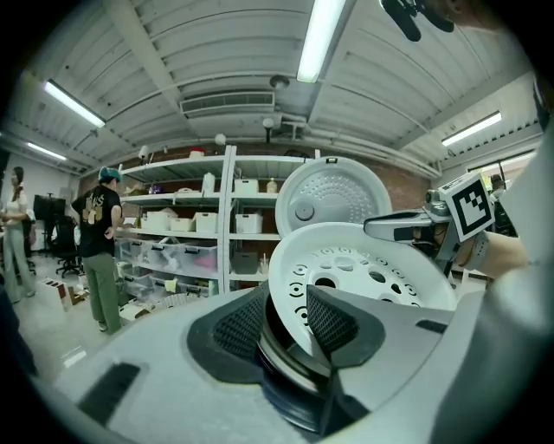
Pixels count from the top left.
Is the spot at pixel (267,115) at a shallower depth than the spot at pixel (219,268)?
No

which one is more distant the spot at pixel (320,219) or the spot at pixel (174,188)
The spot at pixel (174,188)

Find the distance between the spot at pixel (360,135) and the camera.
Approx. 2.00 meters

